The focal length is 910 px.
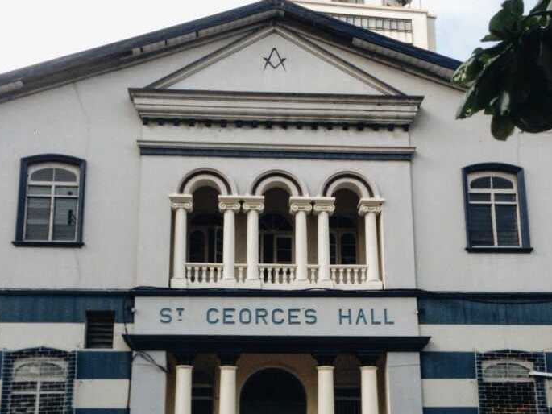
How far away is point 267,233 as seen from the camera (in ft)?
67.8

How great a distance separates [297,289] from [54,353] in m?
5.05

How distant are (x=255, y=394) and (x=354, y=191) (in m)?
4.95

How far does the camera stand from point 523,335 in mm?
18886

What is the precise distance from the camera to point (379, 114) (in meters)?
19.7

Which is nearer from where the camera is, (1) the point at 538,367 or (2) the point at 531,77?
(2) the point at 531,77

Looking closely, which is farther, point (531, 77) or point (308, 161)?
point (308, 161)

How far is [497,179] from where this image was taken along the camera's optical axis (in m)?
20.0

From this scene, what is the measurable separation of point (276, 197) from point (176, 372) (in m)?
4.72

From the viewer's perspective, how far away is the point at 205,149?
19.4 meters

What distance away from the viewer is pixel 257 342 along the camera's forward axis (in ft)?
60.0

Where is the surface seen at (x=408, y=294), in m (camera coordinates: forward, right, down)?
(18.75, 2.76, 1.81)

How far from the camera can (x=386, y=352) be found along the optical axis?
60.6 feet

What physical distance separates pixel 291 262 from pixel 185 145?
362 centimetres

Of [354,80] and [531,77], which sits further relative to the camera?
[354,80]

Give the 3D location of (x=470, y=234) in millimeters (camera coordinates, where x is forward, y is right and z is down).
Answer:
(19521, 4193, 600)

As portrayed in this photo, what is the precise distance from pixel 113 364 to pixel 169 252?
253cm

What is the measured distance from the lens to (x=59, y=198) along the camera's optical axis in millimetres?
19095

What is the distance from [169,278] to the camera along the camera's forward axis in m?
18.7

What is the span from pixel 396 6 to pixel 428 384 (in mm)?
39397

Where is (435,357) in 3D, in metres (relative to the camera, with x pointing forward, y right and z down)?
(18.64, 3.29, 3.10)
